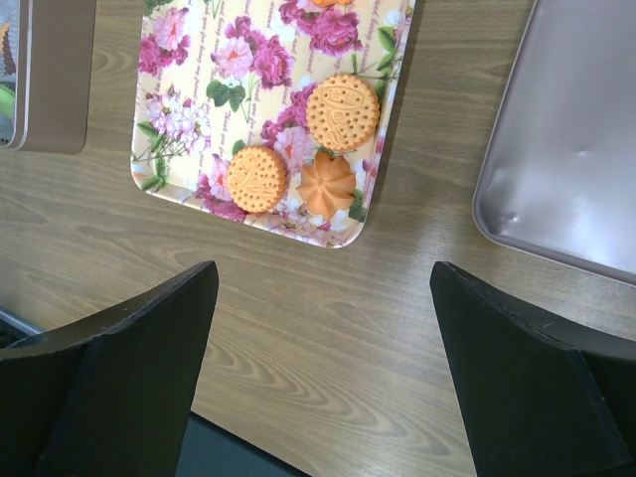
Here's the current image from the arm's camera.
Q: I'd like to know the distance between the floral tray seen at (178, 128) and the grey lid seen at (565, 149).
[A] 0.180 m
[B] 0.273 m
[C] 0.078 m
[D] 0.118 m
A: B
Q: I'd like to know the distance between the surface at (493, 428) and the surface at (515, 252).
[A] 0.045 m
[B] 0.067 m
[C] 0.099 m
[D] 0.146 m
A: D
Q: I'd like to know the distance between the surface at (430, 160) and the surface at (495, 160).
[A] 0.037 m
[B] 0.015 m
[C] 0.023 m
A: A
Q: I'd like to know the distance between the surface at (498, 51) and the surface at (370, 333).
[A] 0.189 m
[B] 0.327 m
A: A
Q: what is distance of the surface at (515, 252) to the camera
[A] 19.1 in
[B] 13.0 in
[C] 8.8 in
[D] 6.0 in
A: C
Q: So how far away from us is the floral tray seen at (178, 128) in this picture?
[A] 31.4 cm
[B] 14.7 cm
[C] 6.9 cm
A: A
